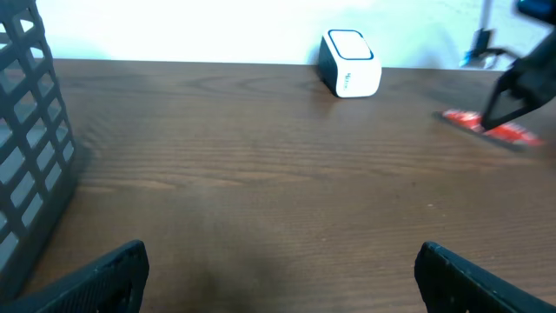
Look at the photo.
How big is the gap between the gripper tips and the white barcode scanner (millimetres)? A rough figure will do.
445 millimeters
